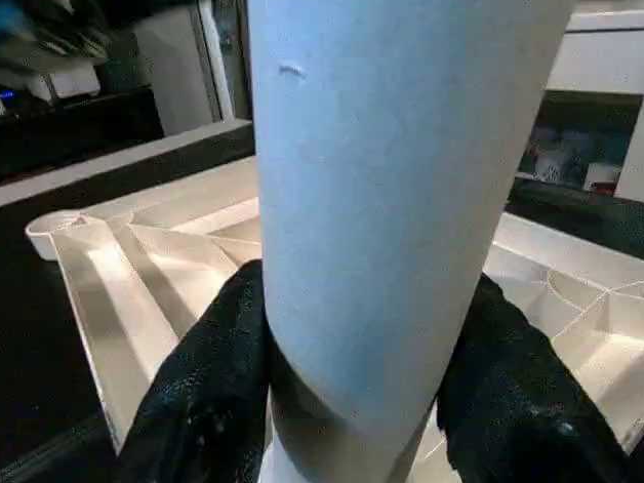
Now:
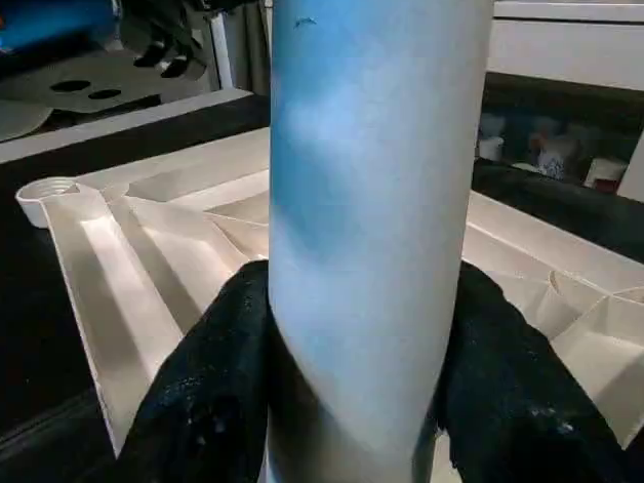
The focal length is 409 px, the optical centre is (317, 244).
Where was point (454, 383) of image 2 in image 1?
on the gripper
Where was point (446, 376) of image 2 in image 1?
on the gripper
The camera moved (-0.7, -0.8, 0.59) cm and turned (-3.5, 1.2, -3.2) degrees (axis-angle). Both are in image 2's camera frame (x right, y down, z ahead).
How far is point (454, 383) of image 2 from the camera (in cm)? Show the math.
Same point in image 1: it moves with the camera, so can't triangulate
Depth by eye: about 7.9 cm
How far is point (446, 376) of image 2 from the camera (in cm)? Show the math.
Same point in image 1: it moves with the camera, so can't triangulate
Depth by eye: about 8.3 cm
